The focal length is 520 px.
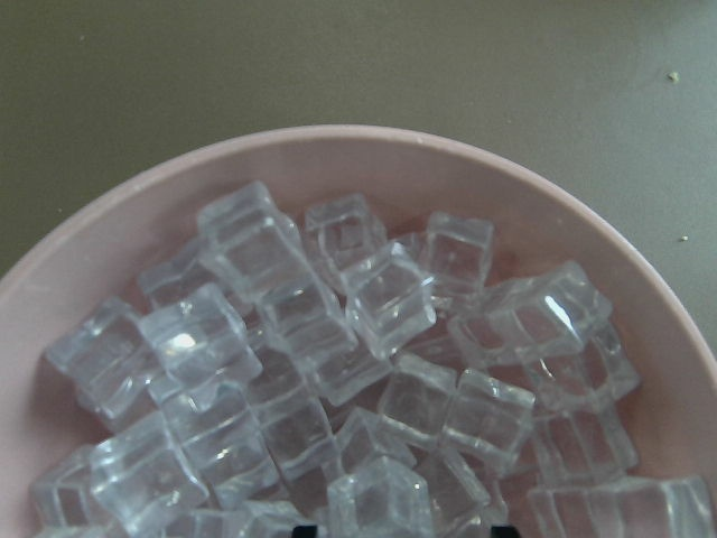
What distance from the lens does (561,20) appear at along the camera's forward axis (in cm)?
25.7

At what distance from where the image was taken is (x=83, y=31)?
22.4cm

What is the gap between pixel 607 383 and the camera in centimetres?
15.6

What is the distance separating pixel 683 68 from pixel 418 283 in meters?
0.215

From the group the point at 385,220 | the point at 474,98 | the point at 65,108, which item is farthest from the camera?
the point at 474,98

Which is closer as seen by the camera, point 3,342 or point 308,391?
point 3,342

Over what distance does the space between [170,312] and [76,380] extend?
1.32 inches

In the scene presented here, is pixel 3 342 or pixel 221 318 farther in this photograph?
pixel 221 318

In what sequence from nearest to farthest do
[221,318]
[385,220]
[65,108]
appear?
1. [221,318]
2. [385,220]
3. [65,108]

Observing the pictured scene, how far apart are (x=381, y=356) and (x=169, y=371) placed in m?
0.058

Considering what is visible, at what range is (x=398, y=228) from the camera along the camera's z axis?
167mm

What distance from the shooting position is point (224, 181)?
5.22 inches

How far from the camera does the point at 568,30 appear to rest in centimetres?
25.7

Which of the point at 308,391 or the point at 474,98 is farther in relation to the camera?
the point at 474,98

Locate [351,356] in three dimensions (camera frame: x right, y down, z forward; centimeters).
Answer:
(-0.3, 2.7, 15.6)

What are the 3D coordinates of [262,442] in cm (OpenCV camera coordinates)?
(-3.0, 5.4, 16.1)

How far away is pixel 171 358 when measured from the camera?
136 mm

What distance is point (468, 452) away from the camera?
0.166m

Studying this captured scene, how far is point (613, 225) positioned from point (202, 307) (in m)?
0.195

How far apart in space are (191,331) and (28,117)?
146 mm

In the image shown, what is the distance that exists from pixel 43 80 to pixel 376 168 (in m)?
0.168

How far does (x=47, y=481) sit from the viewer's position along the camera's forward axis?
0.467ft

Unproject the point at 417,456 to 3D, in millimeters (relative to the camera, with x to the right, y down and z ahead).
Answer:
(19, 61, 168)
